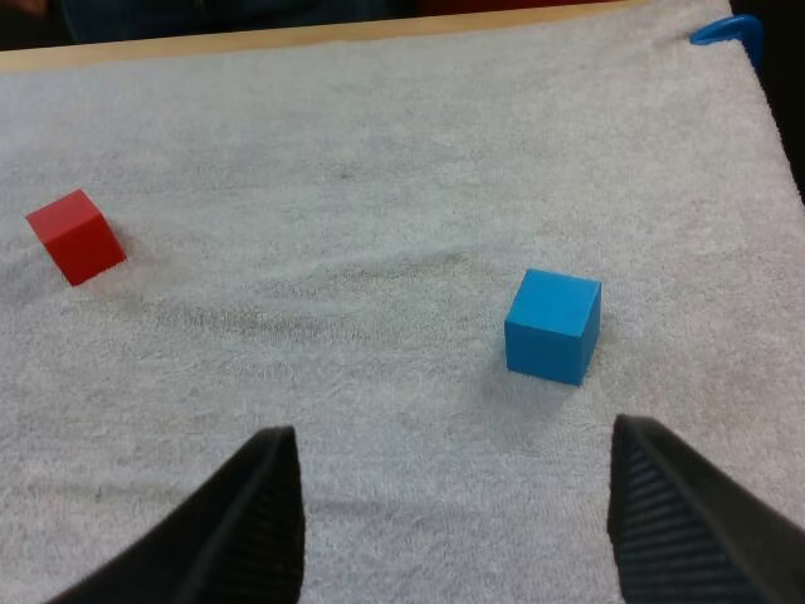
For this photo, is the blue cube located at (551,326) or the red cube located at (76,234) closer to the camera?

the blue cube

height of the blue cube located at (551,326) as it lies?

0.037 m

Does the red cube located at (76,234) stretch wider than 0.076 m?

no

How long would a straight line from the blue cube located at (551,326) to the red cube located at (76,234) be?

0.311 m

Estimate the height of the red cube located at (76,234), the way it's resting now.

0.038 m

